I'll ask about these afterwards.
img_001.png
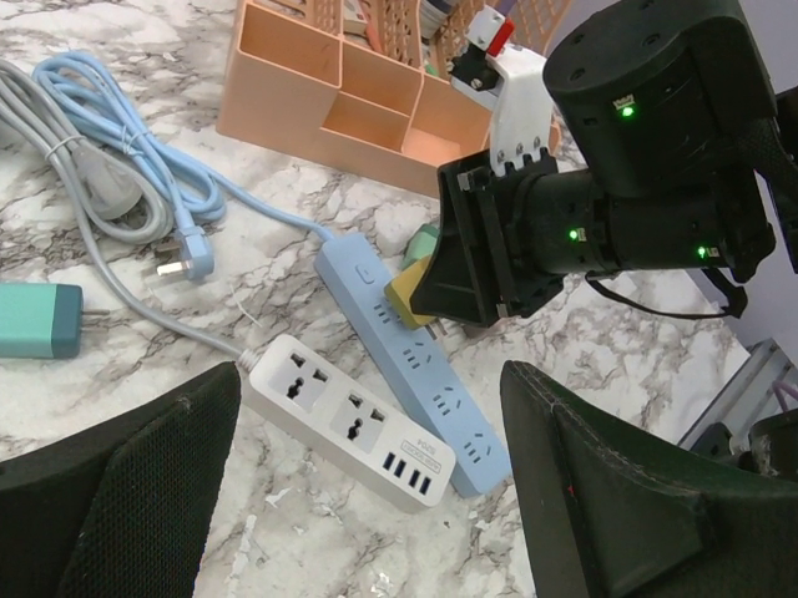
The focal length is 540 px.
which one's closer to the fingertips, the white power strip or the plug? white power strip
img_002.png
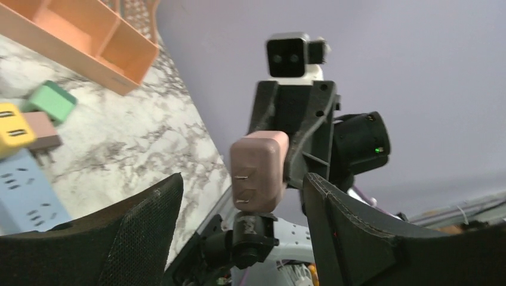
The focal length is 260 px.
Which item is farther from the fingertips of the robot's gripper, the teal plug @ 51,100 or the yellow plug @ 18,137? teal plug
